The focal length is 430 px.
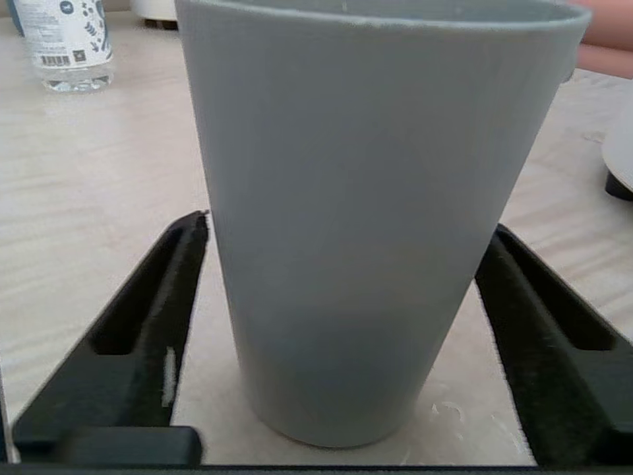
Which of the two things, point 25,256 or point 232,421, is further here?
point 25,256

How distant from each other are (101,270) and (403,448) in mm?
160

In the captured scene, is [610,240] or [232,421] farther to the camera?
[610,240]

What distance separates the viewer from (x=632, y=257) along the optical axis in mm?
225

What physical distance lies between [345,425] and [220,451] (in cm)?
4.1

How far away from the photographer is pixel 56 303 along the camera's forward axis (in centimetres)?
18.6

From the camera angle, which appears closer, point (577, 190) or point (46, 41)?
point (577, 190)

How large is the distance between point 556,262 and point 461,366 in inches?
3.79

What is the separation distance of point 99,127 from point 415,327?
0.355 m

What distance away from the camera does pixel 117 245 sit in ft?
0.738

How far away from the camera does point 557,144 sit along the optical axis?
1.155 feet

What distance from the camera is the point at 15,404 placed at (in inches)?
5.59

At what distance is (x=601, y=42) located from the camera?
102.3 centimetres

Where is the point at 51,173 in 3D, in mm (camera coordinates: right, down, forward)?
(-185, -44, 290)

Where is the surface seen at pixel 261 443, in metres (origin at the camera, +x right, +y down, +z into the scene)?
(-0.018, 0.066, 0.135)

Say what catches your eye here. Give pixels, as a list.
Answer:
- cup [362,218]

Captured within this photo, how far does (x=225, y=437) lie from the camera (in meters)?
0.135

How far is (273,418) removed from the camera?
13.3 cm
